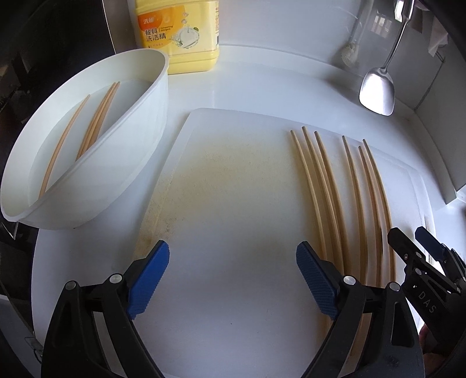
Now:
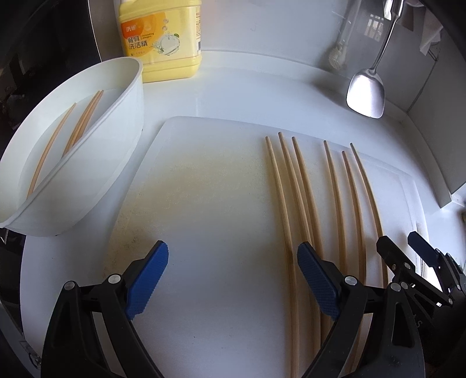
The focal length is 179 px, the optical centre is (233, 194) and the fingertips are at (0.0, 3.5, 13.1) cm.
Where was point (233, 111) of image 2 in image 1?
[254, 104]
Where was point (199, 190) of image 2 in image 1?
[230, 178]
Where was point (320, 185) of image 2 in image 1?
[341, 177]
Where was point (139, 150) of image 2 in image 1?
[165, 140]
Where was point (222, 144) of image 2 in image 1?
[249, 135]
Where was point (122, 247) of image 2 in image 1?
[155, 237]
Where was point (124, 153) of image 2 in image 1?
[152, 142]
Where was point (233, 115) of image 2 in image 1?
[255, 108]
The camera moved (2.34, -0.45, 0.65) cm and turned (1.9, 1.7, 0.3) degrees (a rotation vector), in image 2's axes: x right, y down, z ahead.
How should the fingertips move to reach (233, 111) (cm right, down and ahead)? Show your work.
Same point in image 1: (254, 104)
Lens distortion: too large to triangulate
Depth ≈ 21.9 cm
Right of the camera ≈ 0.0 cm
Down from the camera ≈ -11.1 cm
From the fingertips = (right, down, depth) − fingertips = (0.0, -11.1, 21.9) − (0.0, 3.5, 13.1) = (0.0, -14.6, 8.8) cm
Would the fingertips close on that exact spot? no
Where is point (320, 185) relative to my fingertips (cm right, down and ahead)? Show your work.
Same point in image 1: (341, 177)
Lens distortion: too large to triangulate
Depth ≈ 15.7 cm
Right of the camera ≈ 8.3 cm
Down from the camera ≈ -0.9 cm
From the fingertips = (right, down, depth) − fingertips = (8.3, -0.9, 15.7) − (0.0, 3.5, 13.1) = (8.3, -4.4, 2.6) cm
Would the fingertips close on that exact spot? no
